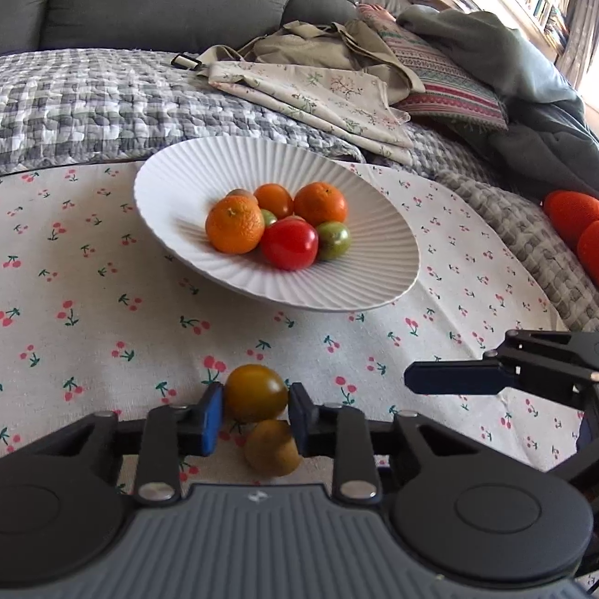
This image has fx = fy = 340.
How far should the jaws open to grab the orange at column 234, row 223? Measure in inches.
It's about 1.4 inches across.
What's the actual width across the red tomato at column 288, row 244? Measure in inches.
It's about 1.4 inches across.
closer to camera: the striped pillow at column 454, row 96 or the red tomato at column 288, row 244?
Looks like the red tomato.
